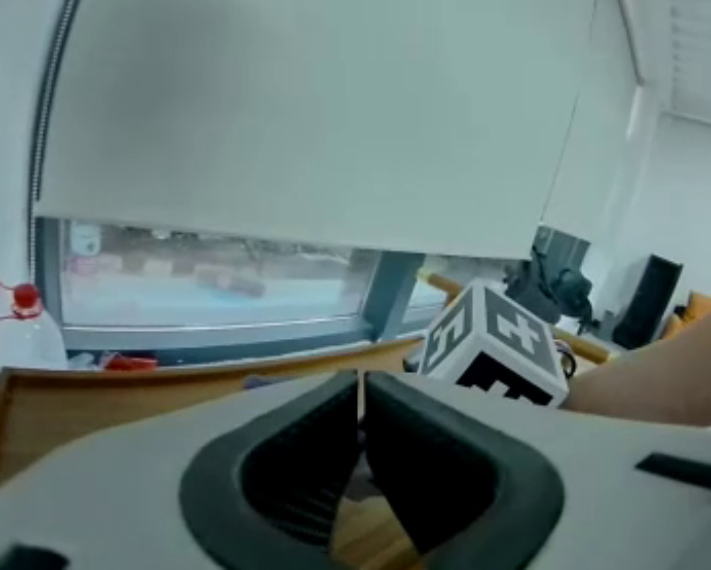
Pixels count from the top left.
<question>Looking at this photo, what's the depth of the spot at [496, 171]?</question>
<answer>Roughly 38.1 inches.</answer>
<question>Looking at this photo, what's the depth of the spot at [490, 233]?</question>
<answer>Roughly 44.1 inches.</answer>
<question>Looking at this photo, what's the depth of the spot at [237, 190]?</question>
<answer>Roughly 20.0 inches.</answer>
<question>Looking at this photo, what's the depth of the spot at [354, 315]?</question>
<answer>Roughly 43.5 inches.</answer>
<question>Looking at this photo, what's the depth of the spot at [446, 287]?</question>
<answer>Roughly 23.4 inches.</answer>
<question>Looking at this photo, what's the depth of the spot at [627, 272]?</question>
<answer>Roughly 114.0 inches.</answer>
